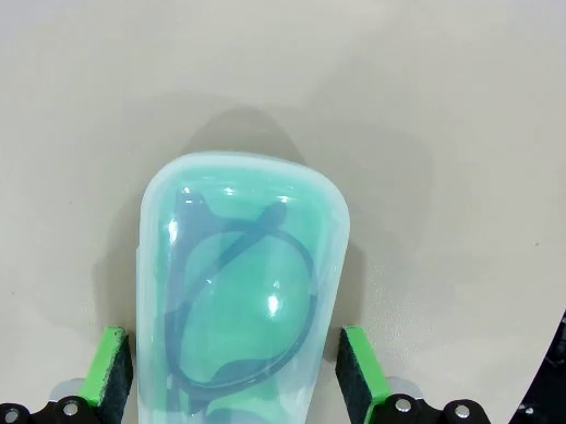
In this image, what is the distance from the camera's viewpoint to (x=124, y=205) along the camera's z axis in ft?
0.421

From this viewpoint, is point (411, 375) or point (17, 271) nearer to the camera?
point (17, 271)

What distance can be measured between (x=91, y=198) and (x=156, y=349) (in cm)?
5.7

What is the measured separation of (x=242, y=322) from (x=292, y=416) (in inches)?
1.75

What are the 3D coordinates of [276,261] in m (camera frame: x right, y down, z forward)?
(-0.002, 0.014, 0.115)

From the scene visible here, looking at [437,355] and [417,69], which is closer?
[417,69]

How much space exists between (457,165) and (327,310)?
0.074m

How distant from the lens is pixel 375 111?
0.131 meters

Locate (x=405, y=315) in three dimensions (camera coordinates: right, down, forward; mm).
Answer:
(50, 42, 152)

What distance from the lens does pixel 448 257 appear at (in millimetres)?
148

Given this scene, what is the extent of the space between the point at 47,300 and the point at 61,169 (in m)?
0.053

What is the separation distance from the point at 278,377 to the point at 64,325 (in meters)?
0.088

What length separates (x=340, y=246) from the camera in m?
0.121

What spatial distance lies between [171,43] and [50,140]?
5.4 cm

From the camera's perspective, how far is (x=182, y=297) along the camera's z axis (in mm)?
114

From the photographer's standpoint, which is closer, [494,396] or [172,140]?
[172,140]

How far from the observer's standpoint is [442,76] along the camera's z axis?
0.131 metres

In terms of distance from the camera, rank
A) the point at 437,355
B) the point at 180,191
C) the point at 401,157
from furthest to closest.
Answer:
the point at 437,355, the point at 401,157, the point at 180,191

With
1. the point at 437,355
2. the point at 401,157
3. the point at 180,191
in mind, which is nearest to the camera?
the point at 180,191

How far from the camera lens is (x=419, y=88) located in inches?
5.15

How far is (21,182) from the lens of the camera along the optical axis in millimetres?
121

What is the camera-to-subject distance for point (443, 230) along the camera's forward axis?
0.145m

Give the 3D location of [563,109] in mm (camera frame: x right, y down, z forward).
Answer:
(124, -47, 139)
